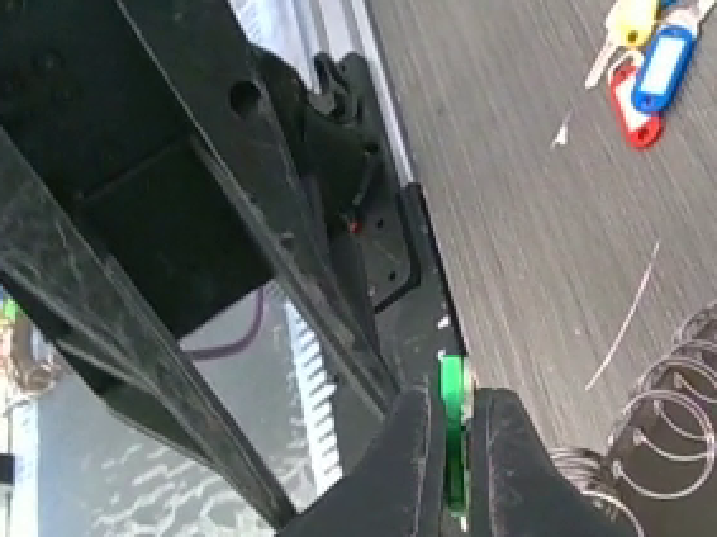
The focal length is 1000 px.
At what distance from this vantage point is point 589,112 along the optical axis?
0.524 meters

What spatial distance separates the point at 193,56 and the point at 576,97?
352mm

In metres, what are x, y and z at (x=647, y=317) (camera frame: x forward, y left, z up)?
(0.458, -0.136, -0.023)

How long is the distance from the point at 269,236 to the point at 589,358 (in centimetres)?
29.2

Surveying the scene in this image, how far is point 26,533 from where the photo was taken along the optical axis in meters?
0.860

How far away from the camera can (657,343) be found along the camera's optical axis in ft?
1.473

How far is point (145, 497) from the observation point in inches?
29.09

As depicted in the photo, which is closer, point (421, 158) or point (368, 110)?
point (421, 158)

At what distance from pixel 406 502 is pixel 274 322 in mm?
588

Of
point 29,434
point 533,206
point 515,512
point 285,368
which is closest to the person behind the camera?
point 515,512

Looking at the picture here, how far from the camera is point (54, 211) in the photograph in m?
0.217

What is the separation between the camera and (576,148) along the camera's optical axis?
0.524 metres

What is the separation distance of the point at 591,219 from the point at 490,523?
1.407ft

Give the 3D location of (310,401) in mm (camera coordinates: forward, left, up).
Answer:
(627, 29, -83)

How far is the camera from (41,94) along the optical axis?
0.228 meters

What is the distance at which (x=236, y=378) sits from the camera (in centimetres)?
69.7

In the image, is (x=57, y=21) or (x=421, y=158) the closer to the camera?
(x=57, y=21)

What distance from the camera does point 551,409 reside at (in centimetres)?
48.6

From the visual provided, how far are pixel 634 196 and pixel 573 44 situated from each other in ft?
0.363

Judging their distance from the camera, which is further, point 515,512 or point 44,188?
point 44,188

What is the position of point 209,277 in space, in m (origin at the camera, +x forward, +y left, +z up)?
(0.264, 0.038, -0.002)

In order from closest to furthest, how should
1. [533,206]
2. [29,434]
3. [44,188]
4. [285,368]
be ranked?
[44,188] → [533,206] → [285,368] → [29,434]

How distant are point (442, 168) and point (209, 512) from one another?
0.908ft
